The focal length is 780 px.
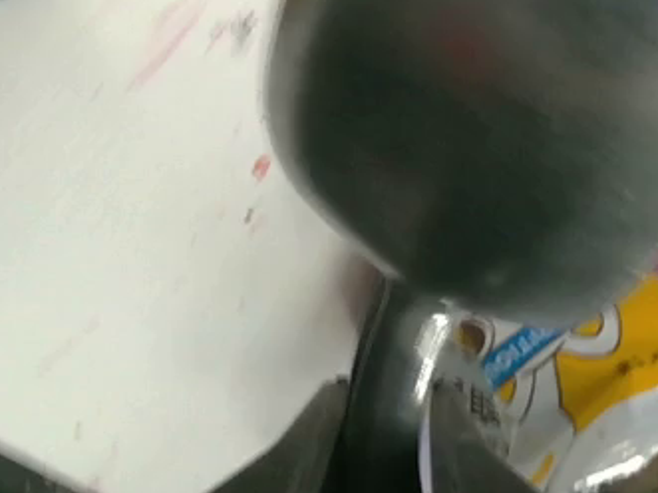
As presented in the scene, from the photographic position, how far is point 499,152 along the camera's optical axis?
0.093 metres

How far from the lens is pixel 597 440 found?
0.354 m

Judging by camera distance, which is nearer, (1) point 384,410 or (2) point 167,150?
(1) point 384,410

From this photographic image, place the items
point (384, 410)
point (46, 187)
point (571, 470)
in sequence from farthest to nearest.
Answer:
point (571, 470)
point (46, 187)
point (384, 410)

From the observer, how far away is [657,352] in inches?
14.45

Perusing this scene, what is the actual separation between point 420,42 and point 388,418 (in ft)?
0.175

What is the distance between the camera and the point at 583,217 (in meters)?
0.094

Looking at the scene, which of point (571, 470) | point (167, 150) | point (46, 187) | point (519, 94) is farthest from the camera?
point (571, 470)

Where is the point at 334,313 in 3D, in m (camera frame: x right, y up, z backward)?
(0.005, -0.045, -0.525)

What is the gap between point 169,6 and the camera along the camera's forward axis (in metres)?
0.274

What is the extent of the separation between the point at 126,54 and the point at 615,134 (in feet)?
0.685

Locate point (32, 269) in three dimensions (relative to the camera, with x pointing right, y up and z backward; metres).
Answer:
(-0.100, -0.008, -0.278)

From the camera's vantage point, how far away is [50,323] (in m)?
0.298

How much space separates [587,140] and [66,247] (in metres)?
0.231

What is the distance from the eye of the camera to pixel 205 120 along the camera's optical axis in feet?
1.041

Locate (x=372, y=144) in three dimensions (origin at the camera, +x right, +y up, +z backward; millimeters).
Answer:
(6, 13, -98)

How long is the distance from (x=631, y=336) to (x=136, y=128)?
0.251m

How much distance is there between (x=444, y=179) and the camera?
9.6 centimetres

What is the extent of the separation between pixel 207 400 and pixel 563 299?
35.4 centimetres

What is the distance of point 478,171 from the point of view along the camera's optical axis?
95mm

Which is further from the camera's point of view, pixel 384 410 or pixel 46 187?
pixel 46 187

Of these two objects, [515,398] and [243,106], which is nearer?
[243,106]
